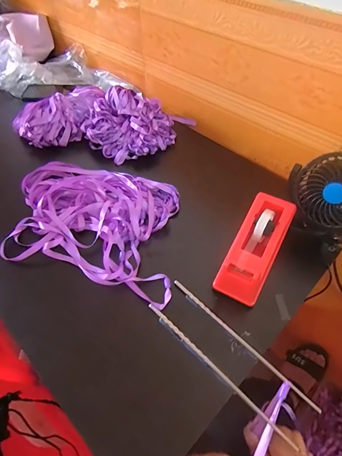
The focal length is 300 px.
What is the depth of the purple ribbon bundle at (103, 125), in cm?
62.5
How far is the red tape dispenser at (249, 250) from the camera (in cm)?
41.3
